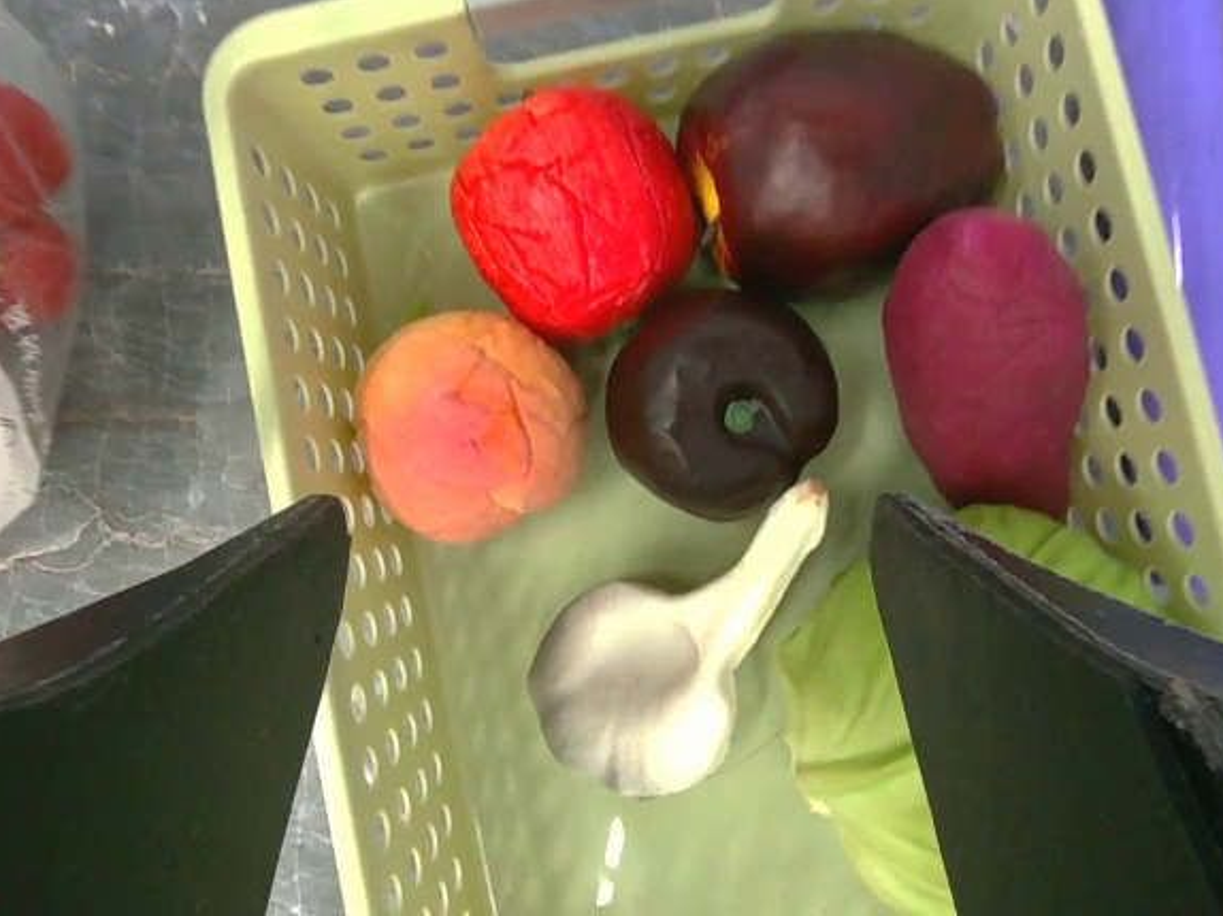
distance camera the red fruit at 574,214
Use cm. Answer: 23.2 cm.
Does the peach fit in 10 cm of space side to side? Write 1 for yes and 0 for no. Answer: 1
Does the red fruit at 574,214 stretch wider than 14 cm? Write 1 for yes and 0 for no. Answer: 0
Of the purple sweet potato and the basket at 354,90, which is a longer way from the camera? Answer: The basket.
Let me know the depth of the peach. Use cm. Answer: 22.2 cm.
